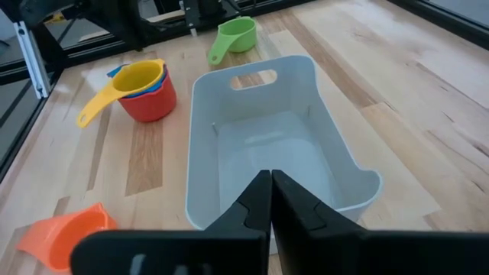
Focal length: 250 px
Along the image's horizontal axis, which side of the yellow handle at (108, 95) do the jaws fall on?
right
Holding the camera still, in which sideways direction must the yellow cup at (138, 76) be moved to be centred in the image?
right
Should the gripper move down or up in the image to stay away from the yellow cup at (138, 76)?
down
